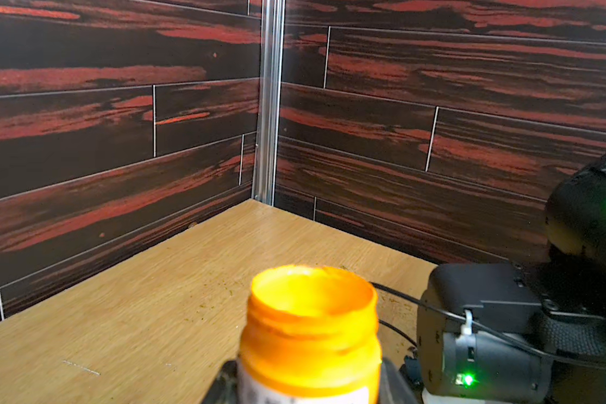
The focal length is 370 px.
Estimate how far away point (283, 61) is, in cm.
76.9
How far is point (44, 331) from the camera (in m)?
0.436
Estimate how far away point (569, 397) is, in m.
0.199
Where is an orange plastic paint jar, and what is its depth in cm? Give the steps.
Location: (310, 348)
Edges: (238, 371), (379, 382)
Apparent span = √((379 − 238)² + (382 − 371)²) = 141 px
True span ≈ 2.9 cm
Distance from the camera = focal length × true span ÷ apparent span = 370 × 2.9 ÷ 141 = 7.6 cm
